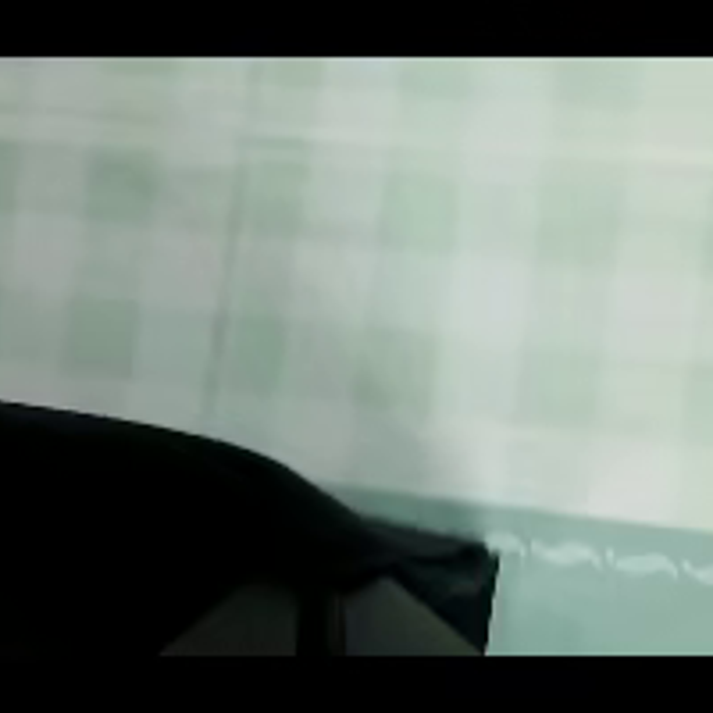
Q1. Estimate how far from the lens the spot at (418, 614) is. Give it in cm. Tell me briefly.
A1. Looking through the camera, the spot at (418, 614) is about 14.6 centimetres away.

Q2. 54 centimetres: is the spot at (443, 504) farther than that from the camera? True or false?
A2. False

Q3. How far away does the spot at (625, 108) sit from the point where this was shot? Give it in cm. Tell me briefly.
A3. The camera is separated from the spot at (625, 108) by 44.1 centimetres.

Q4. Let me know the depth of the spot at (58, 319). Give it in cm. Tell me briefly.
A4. In camera coordinates, the spot at (58, 319) has a depth of 44.9 centimetres.

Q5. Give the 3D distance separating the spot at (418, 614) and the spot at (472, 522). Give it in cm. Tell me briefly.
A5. The distance from the spot at (418, 614) to the spot at (472, 522) is 28.5 centimetres.

